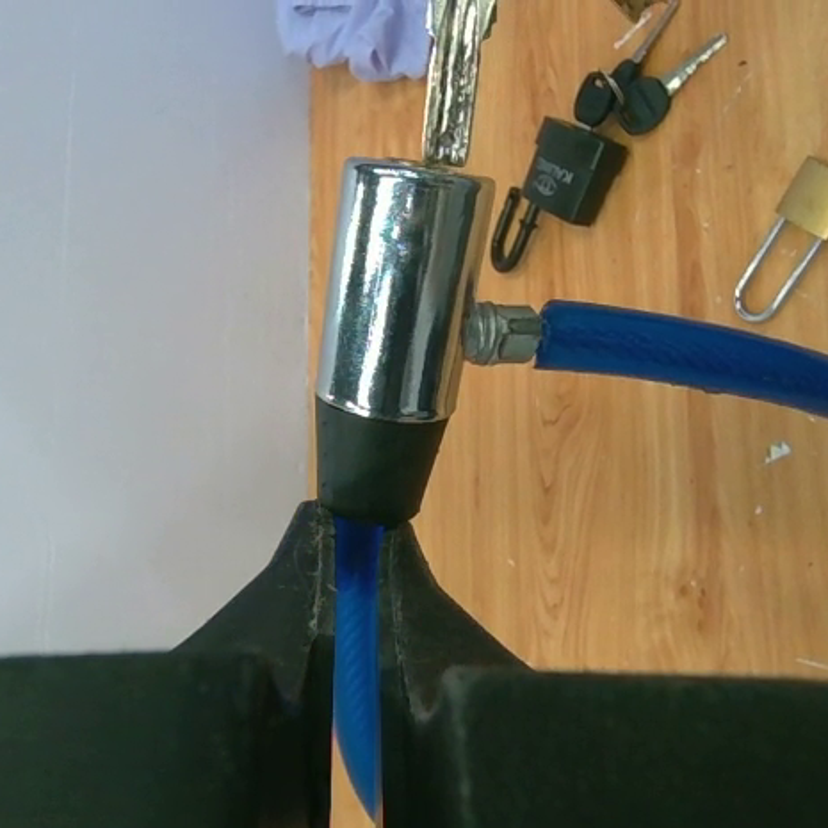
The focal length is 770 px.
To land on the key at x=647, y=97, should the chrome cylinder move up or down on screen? up
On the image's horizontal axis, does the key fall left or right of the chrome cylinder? right
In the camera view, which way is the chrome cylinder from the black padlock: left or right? left
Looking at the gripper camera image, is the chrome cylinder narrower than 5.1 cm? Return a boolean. True
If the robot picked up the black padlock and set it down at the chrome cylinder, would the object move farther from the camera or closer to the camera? closer
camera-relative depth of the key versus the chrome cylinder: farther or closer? farther
